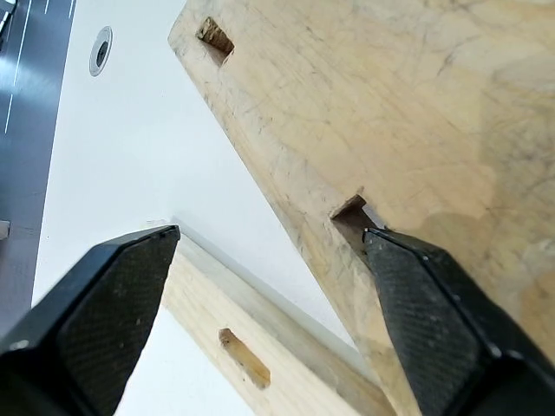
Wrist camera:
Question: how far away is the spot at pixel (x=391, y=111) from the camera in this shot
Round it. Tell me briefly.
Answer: 0.10 m or so.

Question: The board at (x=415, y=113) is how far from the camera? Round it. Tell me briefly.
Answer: It's roughly 0.10 m from the lens.

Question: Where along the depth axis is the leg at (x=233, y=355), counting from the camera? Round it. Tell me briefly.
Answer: About 0.12 m from the camera.

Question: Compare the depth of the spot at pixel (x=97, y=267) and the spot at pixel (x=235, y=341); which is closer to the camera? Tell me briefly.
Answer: The spot at pixel (x=97, y=267) is nearer.

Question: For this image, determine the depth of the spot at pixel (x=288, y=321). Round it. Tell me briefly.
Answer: The spot at pixel (x=288, y=321) sits about 0.12 m away.

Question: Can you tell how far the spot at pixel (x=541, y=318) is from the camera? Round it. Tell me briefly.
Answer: 0.07 m.

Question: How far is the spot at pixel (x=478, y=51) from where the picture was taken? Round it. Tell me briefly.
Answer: It's roughly 0.09 m from the lens.

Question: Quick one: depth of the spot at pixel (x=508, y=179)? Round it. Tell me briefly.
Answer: 0.07 m or so.

